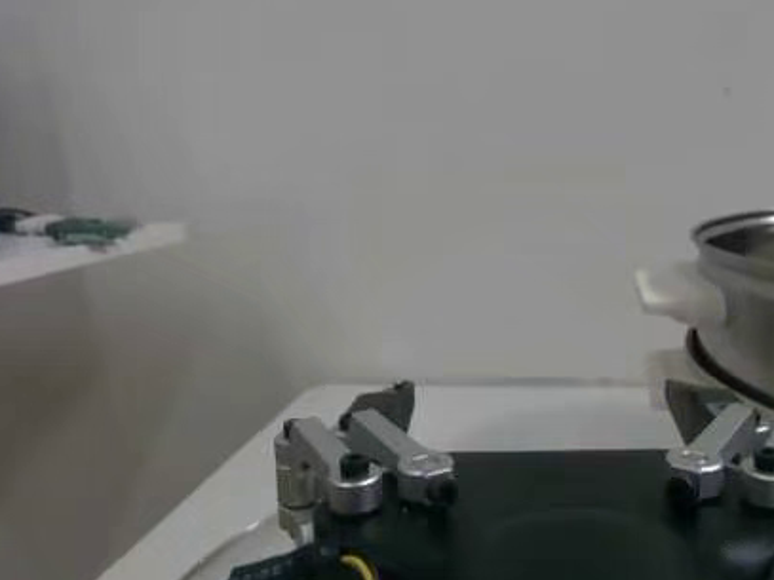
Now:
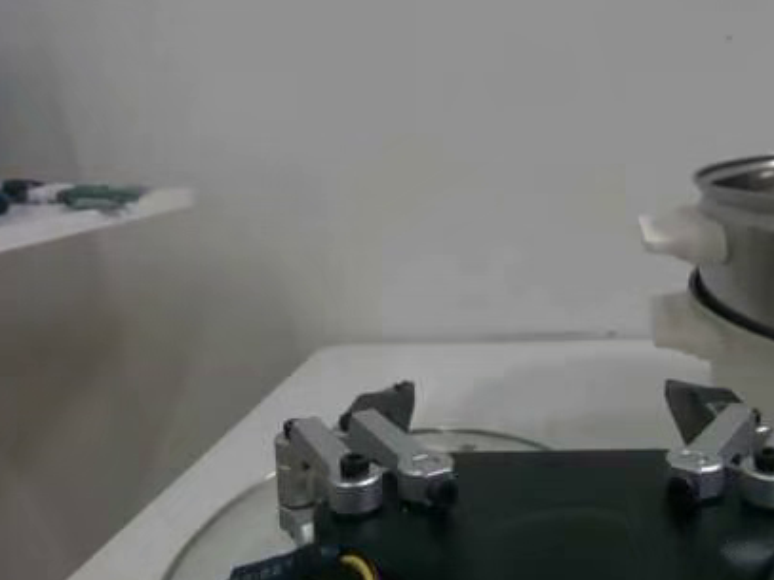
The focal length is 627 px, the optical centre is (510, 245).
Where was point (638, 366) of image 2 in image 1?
[633, 415]
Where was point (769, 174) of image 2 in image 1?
[766, 229]
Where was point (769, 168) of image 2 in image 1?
[766, 224]
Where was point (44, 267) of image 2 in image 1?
[30, 295]
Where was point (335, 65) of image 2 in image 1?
[334, 102]
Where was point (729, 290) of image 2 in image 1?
[727, 354]
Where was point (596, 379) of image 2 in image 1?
[588, 427]
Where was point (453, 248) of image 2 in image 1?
[446, 287]
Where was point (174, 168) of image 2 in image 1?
[167, 199]
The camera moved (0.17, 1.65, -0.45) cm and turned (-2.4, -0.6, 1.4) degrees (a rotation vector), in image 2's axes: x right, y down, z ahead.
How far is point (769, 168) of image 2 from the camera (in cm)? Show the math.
Match in image 1: (766, 224)
Lens distortion: small
With the camera's turn undone = (766, 224) rotated by (2.4, 0.6, -1.4) degrees = (773, 191)
Parallax in y = 191 - 168 = 23 px
Pixels from centre = 191 - 245 = -54 px
Depth = (focal length * move down - pixels from centre * move ahead) / parallax = (627 * 1.65 - (-54) * (-0.45)) / 23 = (1034.55 - 24.3) / 23 = 1010.25 / 23 = 43.9 cm
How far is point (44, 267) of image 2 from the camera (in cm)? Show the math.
Match in image 1: (30, 295)
Lens distortion: small
With the camera's turn undone = (30, 295) rotated by (2.4, 0.6, -1.4) degrees = (43, 280)
Parallax in y = 280 - 267 = 13 px
Pixels from centre = 280 - 245 = 35 px
Depth = (focal length * move down - pixels from centre * move ahead) / parallax = (627 * 1.65 - 35 * (-0.45)) / 13 = (1034.55 - (-15.75)) / 13 = 1050.3 / 13 = 80.8 cm
